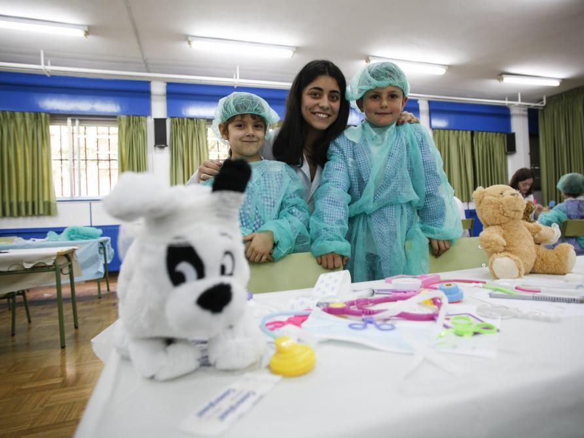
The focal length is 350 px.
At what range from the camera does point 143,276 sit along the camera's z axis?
41cm

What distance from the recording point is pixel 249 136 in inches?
53.4

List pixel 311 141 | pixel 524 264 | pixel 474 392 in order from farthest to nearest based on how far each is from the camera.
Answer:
pixel 311 141
pixel 524 264
pixel 474 392

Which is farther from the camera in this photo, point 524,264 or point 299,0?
point 299,0

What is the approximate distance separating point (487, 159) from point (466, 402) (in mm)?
7384

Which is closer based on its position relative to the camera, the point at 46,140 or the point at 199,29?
the point at 199,29

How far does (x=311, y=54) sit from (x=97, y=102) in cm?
304

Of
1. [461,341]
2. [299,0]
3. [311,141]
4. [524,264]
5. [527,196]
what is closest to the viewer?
[461,341]

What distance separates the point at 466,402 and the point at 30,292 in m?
5.16

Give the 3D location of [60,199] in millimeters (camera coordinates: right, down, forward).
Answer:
(-3259, -277, 5041)

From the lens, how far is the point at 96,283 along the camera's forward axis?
4.50 meters

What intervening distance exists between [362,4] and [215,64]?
7.41 feet

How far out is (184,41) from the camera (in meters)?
4.24

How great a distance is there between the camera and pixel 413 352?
1.59 feet

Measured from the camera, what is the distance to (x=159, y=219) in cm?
40

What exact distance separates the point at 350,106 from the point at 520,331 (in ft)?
4.05

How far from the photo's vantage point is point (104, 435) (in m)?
0.34

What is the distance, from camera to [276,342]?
0.47 metres

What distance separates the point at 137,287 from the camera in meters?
0.41

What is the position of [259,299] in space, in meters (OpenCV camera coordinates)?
(-0.08, 0.20, 0.87)

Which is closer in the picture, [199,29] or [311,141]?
[311,141]

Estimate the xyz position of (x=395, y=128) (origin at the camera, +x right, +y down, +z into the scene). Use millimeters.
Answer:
(397, -349, 1342)

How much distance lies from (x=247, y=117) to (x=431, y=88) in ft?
18.7
